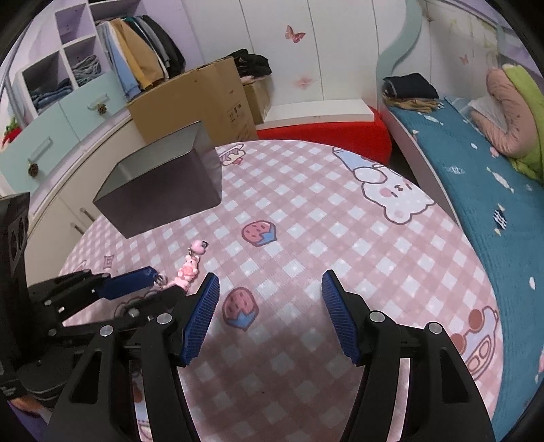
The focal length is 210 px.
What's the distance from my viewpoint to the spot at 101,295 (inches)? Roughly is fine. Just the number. 5
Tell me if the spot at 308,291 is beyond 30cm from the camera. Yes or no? No.
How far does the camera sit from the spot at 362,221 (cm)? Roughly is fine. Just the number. 16
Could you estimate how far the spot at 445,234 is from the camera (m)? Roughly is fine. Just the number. 0.13
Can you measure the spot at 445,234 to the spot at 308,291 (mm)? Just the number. 128
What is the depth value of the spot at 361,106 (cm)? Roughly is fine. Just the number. 104
